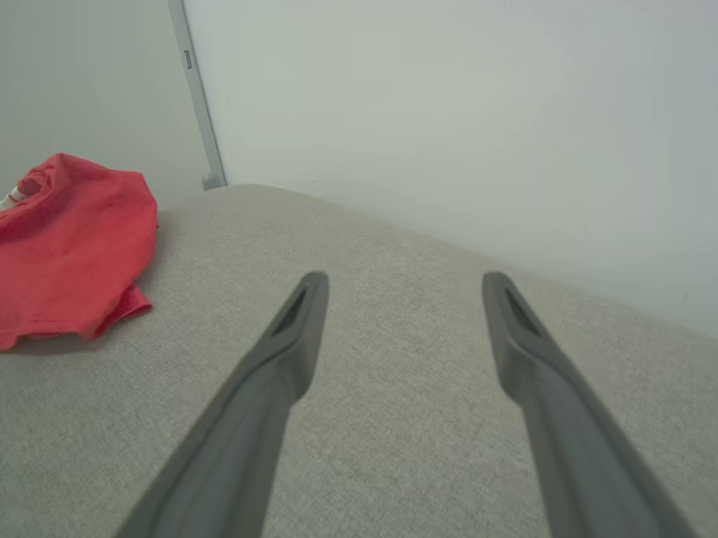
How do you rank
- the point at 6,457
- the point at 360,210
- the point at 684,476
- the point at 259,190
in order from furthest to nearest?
the point at 360,210
the point at 259,190
the point at 6,457
the point at 684,476

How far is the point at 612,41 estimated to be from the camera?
1.196 feet

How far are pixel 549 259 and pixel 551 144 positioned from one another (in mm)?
155

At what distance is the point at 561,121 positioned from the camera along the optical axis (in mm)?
430

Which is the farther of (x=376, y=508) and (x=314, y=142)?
(x=314, y=142)

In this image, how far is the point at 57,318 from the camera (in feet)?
1.002

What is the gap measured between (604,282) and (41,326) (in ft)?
1.881

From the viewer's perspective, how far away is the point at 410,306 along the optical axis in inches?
13.03

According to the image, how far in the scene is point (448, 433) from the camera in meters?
0.229

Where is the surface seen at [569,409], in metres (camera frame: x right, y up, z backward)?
(0.037, -0.025, -0.066)

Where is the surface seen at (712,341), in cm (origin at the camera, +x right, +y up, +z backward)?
(30.0, -6.2, -29.5)

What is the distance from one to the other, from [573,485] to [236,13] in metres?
0.880

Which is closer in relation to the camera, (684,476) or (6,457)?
(684,476)

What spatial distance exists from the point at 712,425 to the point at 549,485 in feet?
0.823

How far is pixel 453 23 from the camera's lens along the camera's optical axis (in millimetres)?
470

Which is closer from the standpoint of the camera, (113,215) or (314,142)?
(113,215)

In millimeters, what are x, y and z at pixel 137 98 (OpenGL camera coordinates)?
(-450, 349, -826)

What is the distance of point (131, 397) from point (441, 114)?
1.575 feet

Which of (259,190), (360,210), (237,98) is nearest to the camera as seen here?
(259,190)

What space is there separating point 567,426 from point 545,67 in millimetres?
473

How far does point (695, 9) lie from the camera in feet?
1.016

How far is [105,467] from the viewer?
0.234 m

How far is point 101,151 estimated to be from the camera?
81.7 centimetres
